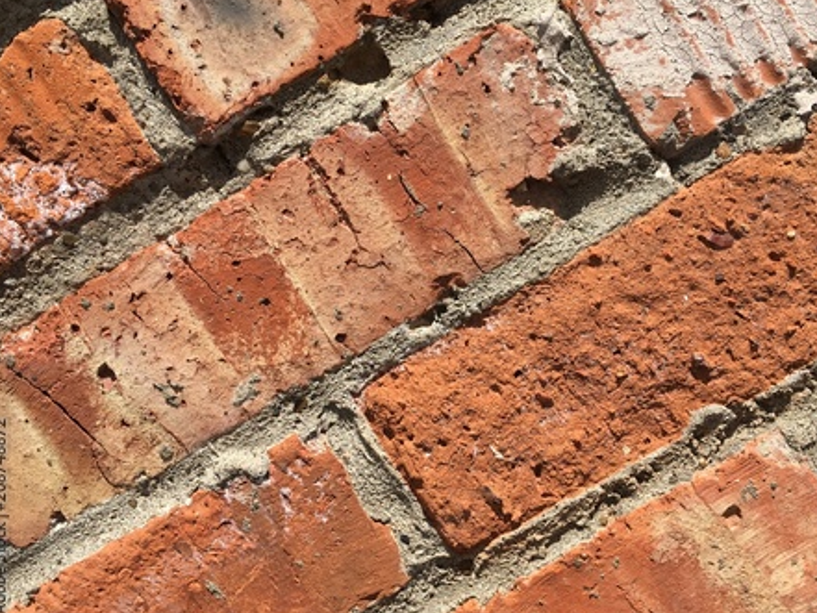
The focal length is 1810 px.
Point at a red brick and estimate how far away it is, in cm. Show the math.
Pixel: (289, 273)
Endpoints: (39, 512), (562, 95)
Span in pixels = sqrt((562 - 39)**2 + (512 - 95)**2) = 669 px
Real span ~ 22.0 cm
Distance = focal length * real span / span in pixels = 1810 * 22.0 / 669 = 59.5 cm
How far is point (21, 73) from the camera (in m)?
0.593
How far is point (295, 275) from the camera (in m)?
0.594
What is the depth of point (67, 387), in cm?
60.6
